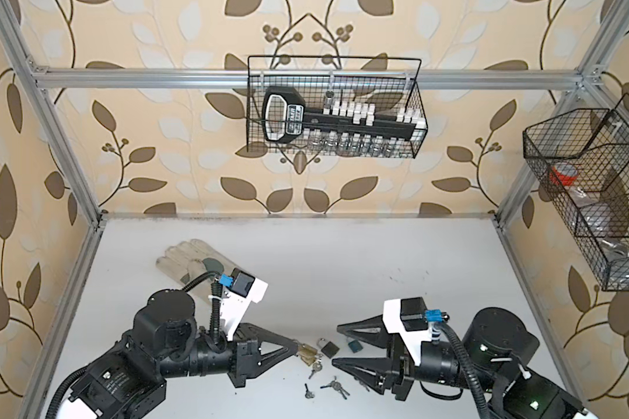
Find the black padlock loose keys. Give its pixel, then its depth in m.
(336, 384), 0.907 m
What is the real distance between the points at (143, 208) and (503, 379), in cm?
104.4
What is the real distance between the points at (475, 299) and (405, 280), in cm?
17.1
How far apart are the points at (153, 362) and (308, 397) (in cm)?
47.9
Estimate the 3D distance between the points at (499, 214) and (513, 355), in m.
0.907
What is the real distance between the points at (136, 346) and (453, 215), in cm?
104.2
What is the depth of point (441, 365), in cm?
54.0
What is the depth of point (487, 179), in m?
1.170
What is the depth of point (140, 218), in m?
1.233
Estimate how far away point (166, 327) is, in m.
0.491
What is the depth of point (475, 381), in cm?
40.3
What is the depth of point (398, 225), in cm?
122.9
